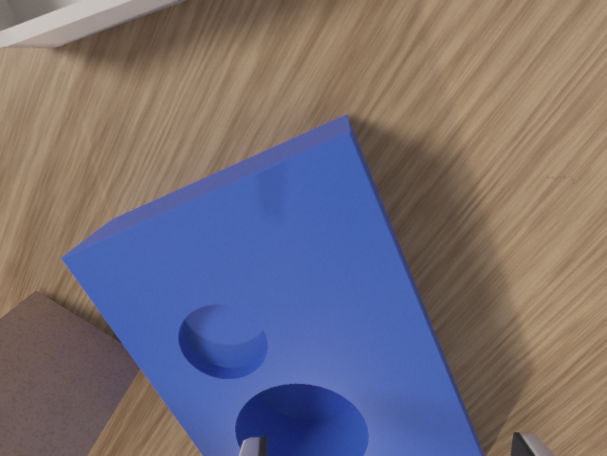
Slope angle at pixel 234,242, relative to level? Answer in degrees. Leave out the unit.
0
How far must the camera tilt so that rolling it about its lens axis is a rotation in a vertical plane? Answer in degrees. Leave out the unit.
67
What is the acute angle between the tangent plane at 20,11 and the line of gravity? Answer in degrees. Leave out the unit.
90
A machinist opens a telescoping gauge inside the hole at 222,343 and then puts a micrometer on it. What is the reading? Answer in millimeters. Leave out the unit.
31
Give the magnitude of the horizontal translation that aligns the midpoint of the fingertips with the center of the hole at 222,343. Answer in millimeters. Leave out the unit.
56
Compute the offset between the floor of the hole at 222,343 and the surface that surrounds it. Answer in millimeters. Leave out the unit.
6
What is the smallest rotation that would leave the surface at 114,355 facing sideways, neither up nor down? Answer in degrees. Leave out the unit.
0
